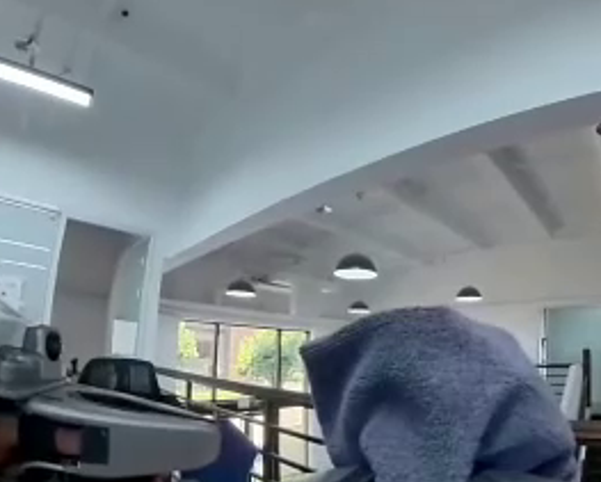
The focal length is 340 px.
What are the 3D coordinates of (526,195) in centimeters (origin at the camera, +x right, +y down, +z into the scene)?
(318.7, -76.9, 426.3)

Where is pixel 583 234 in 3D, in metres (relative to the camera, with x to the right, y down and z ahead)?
(4.904, -0.282, 4.729)

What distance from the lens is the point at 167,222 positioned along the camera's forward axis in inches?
149.37

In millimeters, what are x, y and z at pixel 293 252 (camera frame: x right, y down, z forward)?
(-137, 217, 6828)

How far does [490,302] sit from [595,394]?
271.8 centimetres

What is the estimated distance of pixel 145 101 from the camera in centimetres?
360.7

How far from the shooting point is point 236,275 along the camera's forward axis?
6.566 m

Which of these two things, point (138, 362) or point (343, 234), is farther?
point (343, 234)

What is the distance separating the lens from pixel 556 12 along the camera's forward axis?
1.125 metres

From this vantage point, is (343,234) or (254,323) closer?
(343,234)

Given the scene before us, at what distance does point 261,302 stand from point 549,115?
20.106ft

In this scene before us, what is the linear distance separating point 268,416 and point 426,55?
2197mm

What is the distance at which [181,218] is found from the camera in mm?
3684

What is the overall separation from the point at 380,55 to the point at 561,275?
529.2cm

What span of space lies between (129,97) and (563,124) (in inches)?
150.11

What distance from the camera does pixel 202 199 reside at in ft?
11.094

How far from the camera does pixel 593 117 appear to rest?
0.984 meters

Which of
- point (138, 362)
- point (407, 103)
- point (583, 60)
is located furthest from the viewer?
point (407, 103)

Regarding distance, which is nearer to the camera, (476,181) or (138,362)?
(138,362)

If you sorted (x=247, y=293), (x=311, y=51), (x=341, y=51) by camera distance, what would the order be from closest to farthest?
(x=341, y=51), (x=311, y=51), (x=247, y=293)

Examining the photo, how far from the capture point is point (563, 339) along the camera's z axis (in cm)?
499.2

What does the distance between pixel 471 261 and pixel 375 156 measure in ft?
17.847

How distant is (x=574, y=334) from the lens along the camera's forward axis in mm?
4843
